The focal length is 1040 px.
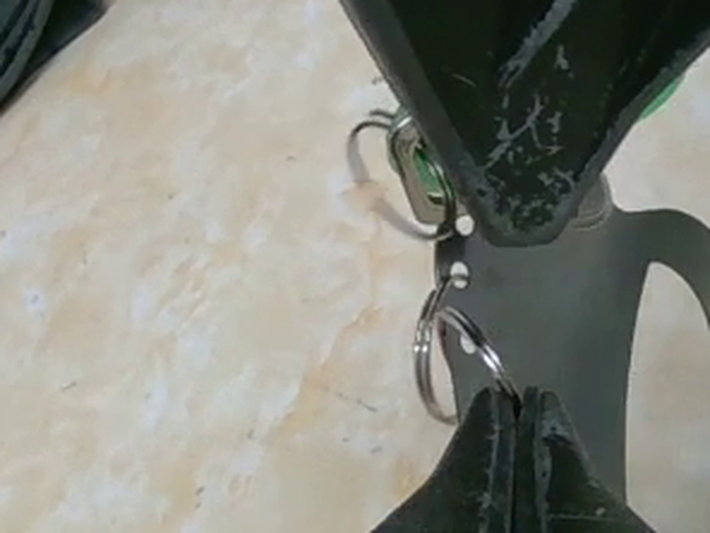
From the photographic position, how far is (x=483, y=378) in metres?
0.15

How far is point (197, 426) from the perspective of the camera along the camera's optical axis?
342 mm

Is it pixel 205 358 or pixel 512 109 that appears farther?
pixel 205 358

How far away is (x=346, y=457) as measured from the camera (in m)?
0.30

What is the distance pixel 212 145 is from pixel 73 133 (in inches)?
3.62

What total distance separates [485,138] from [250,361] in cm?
22.7

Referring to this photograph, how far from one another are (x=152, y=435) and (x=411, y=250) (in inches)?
4.07

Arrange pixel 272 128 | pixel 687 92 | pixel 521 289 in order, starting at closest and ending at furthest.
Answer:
pixel 521 289
pixel 687 92
pixel 272 128

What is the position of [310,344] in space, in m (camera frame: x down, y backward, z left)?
(0.025, -0.337, 0.013)

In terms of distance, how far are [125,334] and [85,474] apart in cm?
5.4

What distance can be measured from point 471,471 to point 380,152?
0.27 m

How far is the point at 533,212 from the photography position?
144 mm

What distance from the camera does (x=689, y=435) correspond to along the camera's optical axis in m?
0.25

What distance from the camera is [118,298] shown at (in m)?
0.40

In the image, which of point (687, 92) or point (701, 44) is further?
point (687, 92)

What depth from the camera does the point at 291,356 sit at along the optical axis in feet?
1.11

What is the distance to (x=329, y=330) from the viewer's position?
336mm

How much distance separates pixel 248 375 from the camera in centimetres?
34.2

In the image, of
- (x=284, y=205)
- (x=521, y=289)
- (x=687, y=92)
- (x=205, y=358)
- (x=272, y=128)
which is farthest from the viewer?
(x=272, y=128)

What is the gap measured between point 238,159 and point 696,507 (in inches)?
9.35

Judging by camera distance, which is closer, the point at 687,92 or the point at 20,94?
the point at 687,92

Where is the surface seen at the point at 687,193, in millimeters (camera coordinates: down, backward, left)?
(-21, -292, -97)

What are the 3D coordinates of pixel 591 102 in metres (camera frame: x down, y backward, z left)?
(-0.022, -0.134, -0.031)
